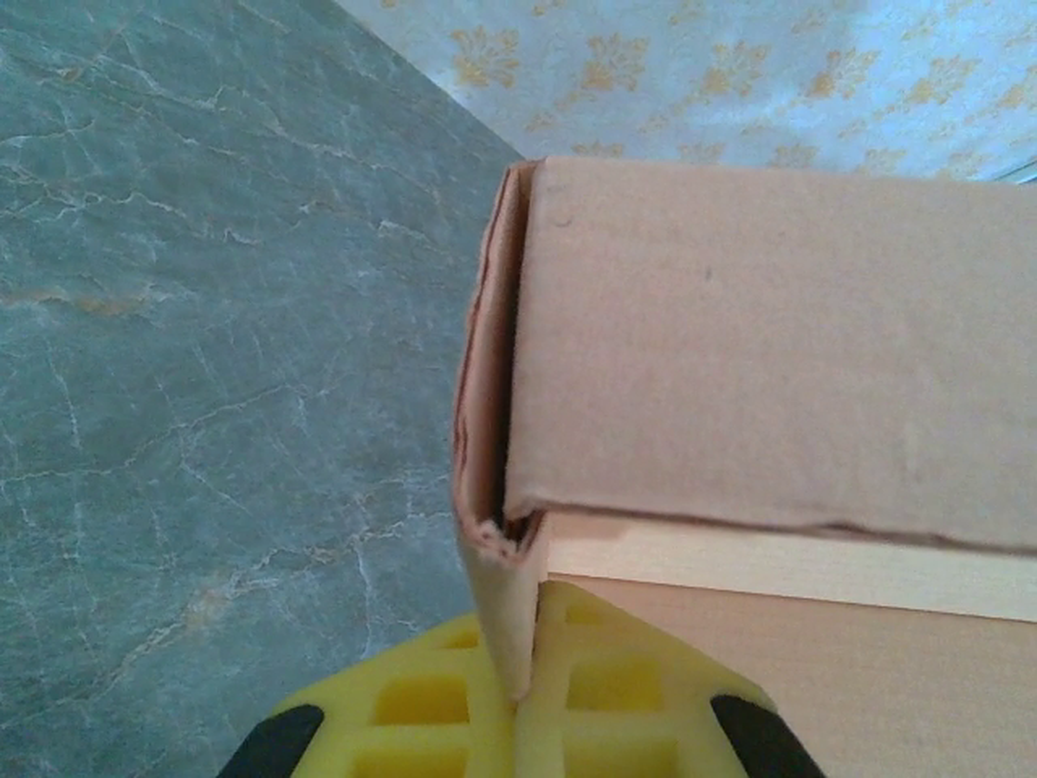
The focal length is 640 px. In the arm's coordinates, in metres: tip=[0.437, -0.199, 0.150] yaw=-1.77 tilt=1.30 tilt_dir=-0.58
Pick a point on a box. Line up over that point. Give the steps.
Box: pixel (747, 388)
Where the gripper would land: (98, 728)
Offset right in the image ≈ -0.031 m (measured in the arm's xy plane; from this camera angle, the point appears right of the landing spot)
Offset up in the image ≈ 0.003 m
Image right, in the arm's axes = (cos(yaw), sin(yaw)) = (cos(-1.77), sin(-1.77)) = (-0.198, -0.980)
Image up, in the arm's axes = (-sin(yaw), cos(yaw)) = (0.980, -0.198)
Move = offset right × image right + offset up × image up = -0.031 × (-0.198, -0.980) + 0.003 × (0.980, -0.198) = (0.009, 0.030) m
Target = tip + move = (0.437, -0.199) + (0.009, 0.030) = (0.446, -0.169) m
Length of the move = √(0.009² + 0.030²) = 0.031 m
Lined up before the move (within 0.02 m)? 0.031 ≥ 0.02, so no
